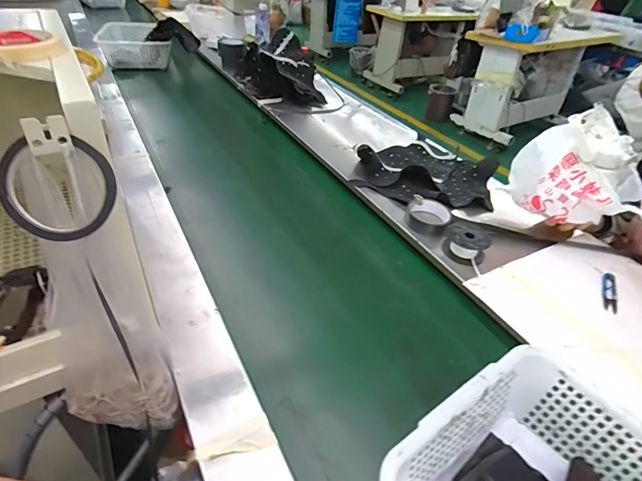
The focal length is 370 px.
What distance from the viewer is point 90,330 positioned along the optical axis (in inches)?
18.04

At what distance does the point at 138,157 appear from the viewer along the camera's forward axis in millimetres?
903

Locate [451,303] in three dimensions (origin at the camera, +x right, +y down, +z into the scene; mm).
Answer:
(246, 119, 722)

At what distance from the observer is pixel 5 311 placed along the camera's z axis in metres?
0.449

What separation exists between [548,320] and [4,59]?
847mm

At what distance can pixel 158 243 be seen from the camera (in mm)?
692

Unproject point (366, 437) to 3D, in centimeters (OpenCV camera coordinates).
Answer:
(6.5, 28.1, 54.8)

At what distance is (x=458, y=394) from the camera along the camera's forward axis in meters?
0.439

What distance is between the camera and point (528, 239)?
0.807 meters

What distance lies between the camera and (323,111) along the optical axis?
1274 mm

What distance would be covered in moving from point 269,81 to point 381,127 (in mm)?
433

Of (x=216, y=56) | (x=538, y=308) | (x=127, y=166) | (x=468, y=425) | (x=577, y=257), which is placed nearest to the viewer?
(x=468, y=425)

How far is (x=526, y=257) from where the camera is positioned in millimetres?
757

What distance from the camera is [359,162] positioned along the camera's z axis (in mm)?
1031

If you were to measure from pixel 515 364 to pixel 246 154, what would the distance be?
34.51 inches

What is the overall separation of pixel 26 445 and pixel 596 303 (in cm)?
91.1

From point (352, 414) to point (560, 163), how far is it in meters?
0.618

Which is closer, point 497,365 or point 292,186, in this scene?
point 497,365

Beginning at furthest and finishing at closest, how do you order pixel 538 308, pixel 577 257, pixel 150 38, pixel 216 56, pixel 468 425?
pixel 216 56, pixel 150 38, pixel 577 257, pixel 538 308, pixel 468 425

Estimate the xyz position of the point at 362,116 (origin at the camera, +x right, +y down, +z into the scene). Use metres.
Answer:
(0.137, -0.422, 1.255)

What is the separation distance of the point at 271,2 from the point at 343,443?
84.07 inches

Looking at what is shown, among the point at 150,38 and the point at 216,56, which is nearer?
the point at 150,38

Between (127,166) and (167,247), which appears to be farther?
(127,166)
